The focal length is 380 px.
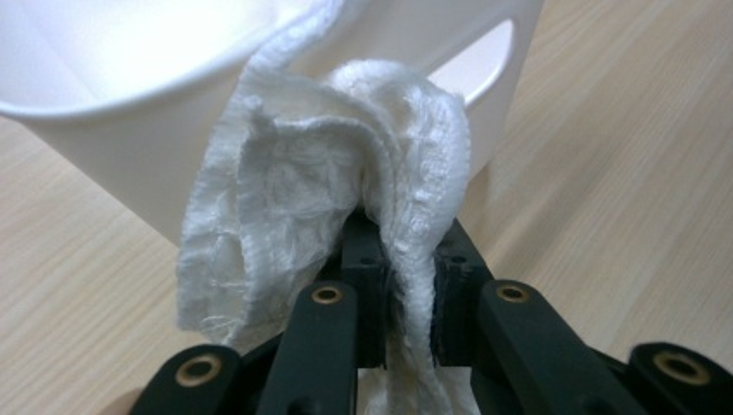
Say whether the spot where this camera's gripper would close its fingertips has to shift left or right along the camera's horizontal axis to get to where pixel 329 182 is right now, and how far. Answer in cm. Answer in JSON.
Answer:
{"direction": "left", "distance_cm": 1.9}

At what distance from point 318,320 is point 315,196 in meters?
0.035

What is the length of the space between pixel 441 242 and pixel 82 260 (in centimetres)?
24.0

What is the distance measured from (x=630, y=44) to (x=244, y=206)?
30.8 centimetres

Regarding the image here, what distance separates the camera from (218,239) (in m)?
0.090

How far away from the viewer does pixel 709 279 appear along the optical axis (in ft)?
0.579

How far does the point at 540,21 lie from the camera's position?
292 mm

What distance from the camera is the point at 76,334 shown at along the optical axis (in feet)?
0.665

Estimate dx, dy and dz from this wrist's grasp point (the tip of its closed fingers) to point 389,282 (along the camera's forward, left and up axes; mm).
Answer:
(-27, 4, -10)

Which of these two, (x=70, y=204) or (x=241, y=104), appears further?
(x=70, y=204)

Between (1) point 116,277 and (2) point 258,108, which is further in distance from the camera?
(1) point 116,277

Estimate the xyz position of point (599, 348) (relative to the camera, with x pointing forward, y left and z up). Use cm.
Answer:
(16.7, -10.4, -6.3)

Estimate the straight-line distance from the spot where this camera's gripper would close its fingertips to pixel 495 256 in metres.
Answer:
0.102

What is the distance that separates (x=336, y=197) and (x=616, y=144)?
0.681 feet

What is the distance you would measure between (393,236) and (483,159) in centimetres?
15.0

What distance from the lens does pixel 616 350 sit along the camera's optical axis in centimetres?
16.5

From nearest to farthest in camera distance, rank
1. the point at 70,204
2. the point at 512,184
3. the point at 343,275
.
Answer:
the point at 343,275
the point at 512,184
the point at 70,204

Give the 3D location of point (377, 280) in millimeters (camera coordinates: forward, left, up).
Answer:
(79, -2, -15)

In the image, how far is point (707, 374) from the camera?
0.175 feet

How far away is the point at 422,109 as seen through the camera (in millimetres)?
84

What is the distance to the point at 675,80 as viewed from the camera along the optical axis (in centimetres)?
24.4

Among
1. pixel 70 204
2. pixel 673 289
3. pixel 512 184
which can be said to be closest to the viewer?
pixel 673 289

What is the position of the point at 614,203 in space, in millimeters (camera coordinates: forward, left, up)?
(203, -135, 3)

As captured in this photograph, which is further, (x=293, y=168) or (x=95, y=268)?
(x=95, y=268)

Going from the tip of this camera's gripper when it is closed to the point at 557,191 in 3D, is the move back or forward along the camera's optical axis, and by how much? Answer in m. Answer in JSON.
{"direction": "forward", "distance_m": 0.098}

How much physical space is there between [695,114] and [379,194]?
24.7cm

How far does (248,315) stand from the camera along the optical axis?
93 mm
